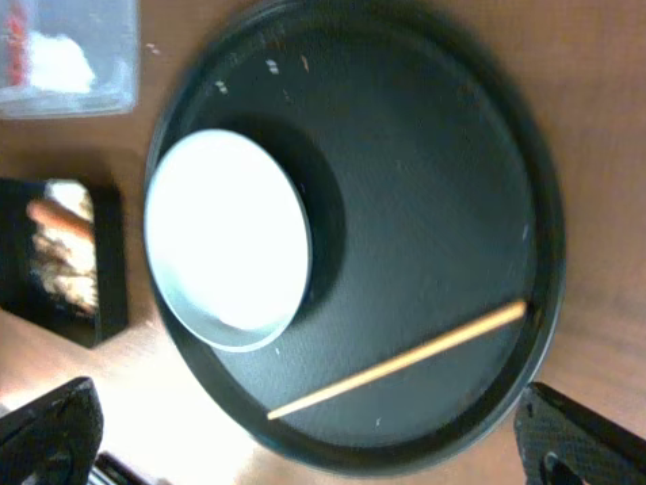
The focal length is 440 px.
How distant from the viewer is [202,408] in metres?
0.451

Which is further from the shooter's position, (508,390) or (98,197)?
(98,197)

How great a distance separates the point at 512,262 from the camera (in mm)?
273

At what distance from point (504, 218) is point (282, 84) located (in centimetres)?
19.2

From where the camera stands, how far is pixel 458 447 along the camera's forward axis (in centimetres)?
29.3

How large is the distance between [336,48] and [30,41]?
405mm

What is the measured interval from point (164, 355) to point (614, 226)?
1.392ft

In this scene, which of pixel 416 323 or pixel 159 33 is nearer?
pixel 416 323

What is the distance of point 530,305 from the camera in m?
0.271

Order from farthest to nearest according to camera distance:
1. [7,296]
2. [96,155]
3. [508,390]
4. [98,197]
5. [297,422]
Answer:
[7,296] → [96,155] → [98,197] → [297,422] → [508,390]

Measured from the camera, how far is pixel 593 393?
0.261m

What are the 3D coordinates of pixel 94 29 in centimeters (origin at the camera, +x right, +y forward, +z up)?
(-24.6, 45.6, 22.9)

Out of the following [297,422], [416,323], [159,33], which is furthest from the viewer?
[159,33]

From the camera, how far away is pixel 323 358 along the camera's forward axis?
0.359 meters

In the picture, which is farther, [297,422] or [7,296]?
[7,296]

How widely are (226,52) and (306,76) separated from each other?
0.082 meters

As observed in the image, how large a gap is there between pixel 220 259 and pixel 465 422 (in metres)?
0.241

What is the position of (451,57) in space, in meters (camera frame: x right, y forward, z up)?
(0.079, 0.273, 0.114)

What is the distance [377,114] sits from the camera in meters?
0.305

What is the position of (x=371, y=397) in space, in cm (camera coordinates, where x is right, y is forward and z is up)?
(3.7, 34.0, -11.9)

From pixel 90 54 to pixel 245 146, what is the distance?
25.6 cm

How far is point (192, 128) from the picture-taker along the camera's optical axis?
0.400 metres

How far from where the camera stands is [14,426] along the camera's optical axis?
6.7 centimetres
